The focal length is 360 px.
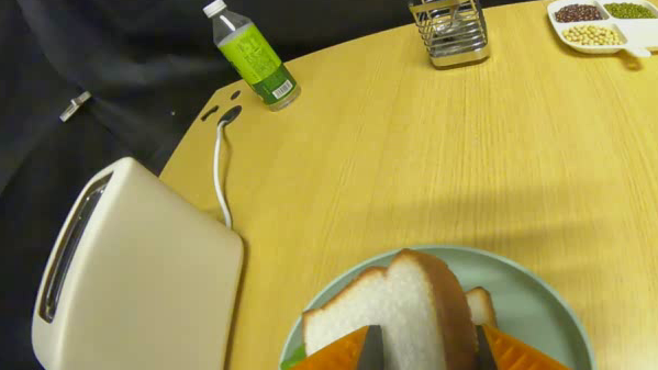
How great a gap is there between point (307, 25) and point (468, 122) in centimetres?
45.2

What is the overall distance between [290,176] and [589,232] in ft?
0.98

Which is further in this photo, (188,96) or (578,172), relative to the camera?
(188,96)

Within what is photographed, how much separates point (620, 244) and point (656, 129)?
0.13 metres

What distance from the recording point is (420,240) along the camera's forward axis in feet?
0.84

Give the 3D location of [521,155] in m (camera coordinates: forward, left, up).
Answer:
(0.259, -0.153, 0.029)

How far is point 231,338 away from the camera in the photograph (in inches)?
11.36

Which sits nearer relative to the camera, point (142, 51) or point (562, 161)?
point (562, 161)

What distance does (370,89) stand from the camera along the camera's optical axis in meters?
0.44

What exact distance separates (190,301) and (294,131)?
0.28m

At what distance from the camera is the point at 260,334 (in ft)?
0.91

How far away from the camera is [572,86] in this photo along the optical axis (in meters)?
0.28

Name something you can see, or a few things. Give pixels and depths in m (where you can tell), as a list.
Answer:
- divided dish (616,25): 0.271 m
- wire utensil holder (452,27)
- bottle (254,56): 0.474 m
- round wooden table (594,144): 0.226 m
- cream toaster (144,291): 0.226 m
- bread slice (402,340): 0.129 m

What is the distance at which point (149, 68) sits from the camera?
781 mm

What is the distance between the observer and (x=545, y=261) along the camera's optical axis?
0.20 metres

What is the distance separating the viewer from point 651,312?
132mm

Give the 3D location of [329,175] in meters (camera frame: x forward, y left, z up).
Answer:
(0.362, 0.000, 0.011)

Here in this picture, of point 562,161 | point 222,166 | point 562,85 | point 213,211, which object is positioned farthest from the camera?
point 222,166
